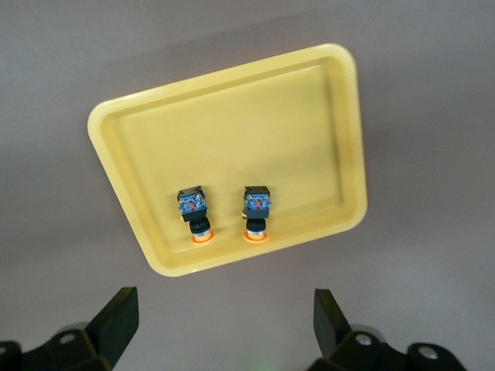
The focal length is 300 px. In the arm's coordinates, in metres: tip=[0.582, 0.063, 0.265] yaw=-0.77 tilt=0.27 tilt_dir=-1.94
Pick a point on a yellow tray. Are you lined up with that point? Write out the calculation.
Yellow tray: pixel (274, 123)
Spot straight below the gripper: (217, 159)
Gap right in the image ≈ 0.079 m
Gap up in the image ≈ 0.048 m
Image right, in the arm's axes = (cos(yaw), sin(yaw)) = (cos(-0.77), sin(-0.77)) = (0.718, -0.696)
Image up, in the arm's axes = (-sin(yaw), cos(yaw)) = (0.696, 0.718)
Move = gap right × image right + gap up × image up = 0.079 × (0.718, -0.696) + 0.048 × (0.696, 0.718) = (0.090, -0.021) m
New position = tip + move = (0.582, 0.063) + (0.090, -0.021) = (0.672, 0.042) m
Distance to move = √(0.090² + (-0.021)²) = 0.092 m
Lined up (within 0.02 m)? 0.092 ≥ 0.02, so no
